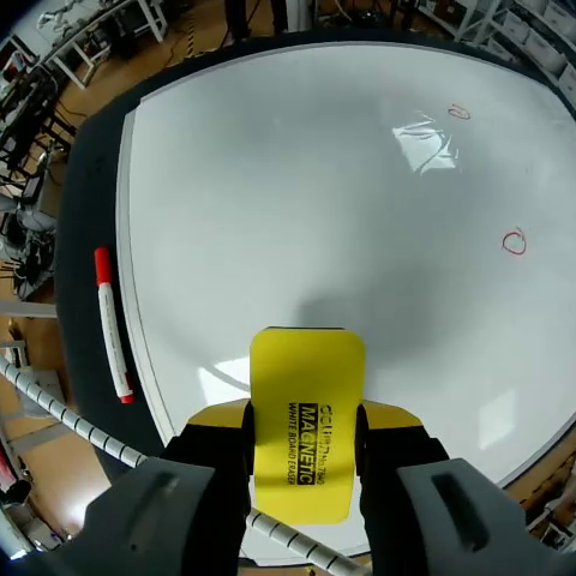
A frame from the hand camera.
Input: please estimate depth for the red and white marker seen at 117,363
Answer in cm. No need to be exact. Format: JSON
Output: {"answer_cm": 17}
